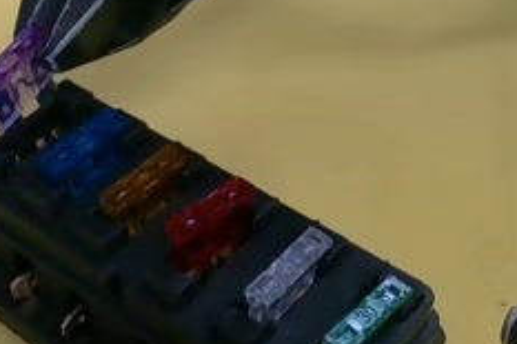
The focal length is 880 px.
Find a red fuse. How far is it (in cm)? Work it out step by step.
Position in the image: (209, 229)
Edges: (171, 256), (254, 201)
Span in the image = √((254 − 171)² + (256 − 201)²) = 100 px
True span ≈ 1.9 cm
Distance = focal length × true span ÷ span in the image = 880 × 1.9 ÷ 100 = 16.7 cm
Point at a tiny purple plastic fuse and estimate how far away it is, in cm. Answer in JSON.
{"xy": [18, 74], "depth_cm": 17.3}
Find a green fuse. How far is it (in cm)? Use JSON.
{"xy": [382, 302], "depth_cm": 15.0}
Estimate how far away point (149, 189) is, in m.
0.167
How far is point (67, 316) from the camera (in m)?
0.172
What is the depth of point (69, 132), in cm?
17.7
